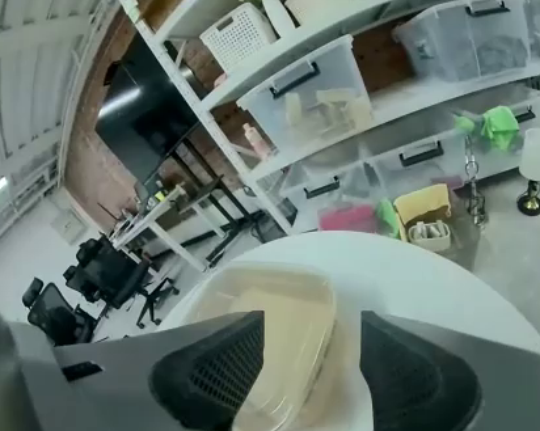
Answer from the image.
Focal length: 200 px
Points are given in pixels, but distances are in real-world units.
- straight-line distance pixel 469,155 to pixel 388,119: 38.4 cm
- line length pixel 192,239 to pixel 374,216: 247.1 cm
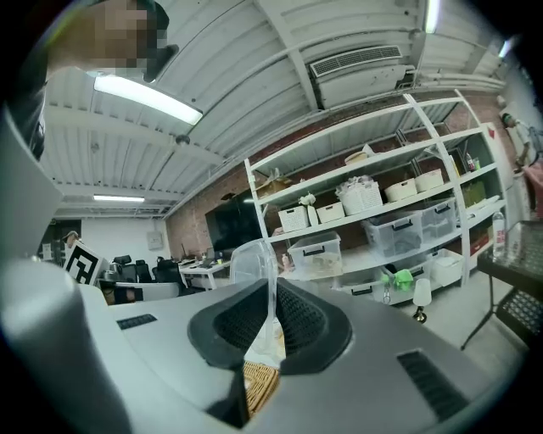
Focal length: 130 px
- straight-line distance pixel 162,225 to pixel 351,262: 573.7 cm
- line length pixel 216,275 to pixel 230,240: 138.4 cm
